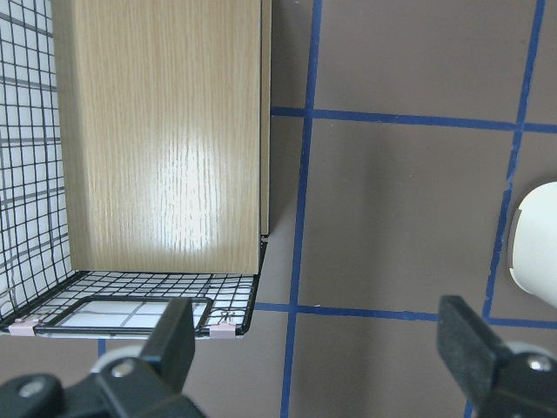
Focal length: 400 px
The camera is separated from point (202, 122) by 42.2 cm.
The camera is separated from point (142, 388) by 9.1 cm.
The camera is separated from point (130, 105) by 39.2 cm.
